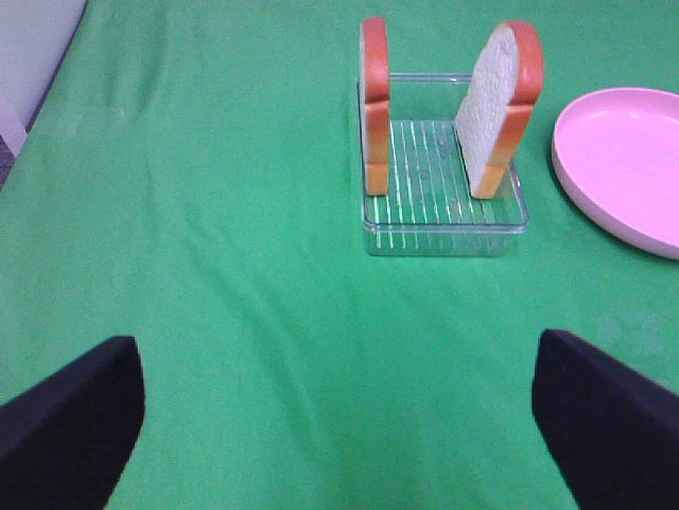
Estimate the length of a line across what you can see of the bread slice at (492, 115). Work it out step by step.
Physical size ≈ 13.9 cm
Edge pixels: (468, 174), (530, 24)
Size in pixels = √((530 − 468)² + (174 − 24)²) = 162 px
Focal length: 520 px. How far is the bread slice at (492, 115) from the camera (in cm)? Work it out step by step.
Distance = focal length × physical size ÷ size in pixels = 520 × 13.9 ÷ 162 = 44.6 cm
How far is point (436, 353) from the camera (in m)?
0.400
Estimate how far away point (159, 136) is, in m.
0.527
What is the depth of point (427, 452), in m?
0.357
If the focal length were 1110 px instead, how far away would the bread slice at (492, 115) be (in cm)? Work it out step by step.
Distance = focal length × physical size ÷ size in pixels = 1110 × 13.9 ÷ 162 = 95.2 cm
